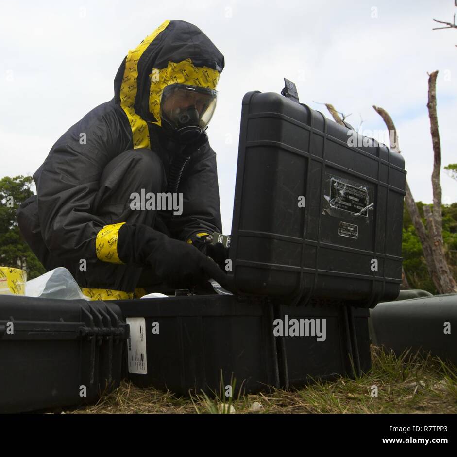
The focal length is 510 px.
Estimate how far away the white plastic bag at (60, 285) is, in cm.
230.5
